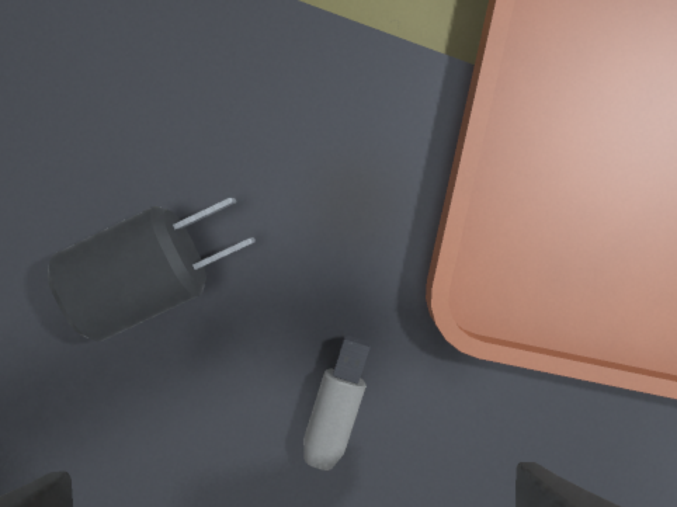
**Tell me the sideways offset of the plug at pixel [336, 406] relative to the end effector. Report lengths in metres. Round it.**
right: 0.01 metres

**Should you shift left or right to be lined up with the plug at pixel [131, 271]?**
left

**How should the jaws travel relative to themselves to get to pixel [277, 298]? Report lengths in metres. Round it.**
left: 0.01 metres, then up: 0.03 metres, then forward: 0.06 metres

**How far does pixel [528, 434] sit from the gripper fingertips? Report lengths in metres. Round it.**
0.09 metres

